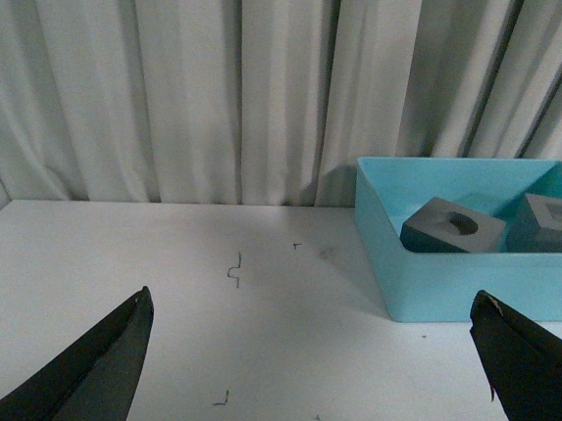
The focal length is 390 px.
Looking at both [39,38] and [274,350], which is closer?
[274,350]

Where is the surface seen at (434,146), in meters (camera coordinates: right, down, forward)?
(0.231, -0.097, 0.599)

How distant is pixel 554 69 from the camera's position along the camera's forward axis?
1.722ft

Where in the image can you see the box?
[426, 276]

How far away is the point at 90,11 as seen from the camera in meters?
0.478

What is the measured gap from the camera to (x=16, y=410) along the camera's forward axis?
6.1cm

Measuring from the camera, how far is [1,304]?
17.56 inches

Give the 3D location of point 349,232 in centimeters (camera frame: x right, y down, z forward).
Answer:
(10.3, 3.3, 59.3)

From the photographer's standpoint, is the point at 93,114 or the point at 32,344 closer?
the point at 32,344

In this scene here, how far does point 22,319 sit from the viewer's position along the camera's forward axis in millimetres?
427

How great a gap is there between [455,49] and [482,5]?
0.057m

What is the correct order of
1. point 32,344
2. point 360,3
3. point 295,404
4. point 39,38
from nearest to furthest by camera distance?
point 295,404, point 32,344, point 360,3, point 39,38

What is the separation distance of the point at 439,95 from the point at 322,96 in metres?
0.169

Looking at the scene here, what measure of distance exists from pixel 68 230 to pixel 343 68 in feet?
1.502

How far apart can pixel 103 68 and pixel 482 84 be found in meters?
0.521

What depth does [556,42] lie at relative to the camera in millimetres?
501

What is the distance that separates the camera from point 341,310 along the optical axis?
45.6 centimetres

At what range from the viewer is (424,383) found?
14.86 inches
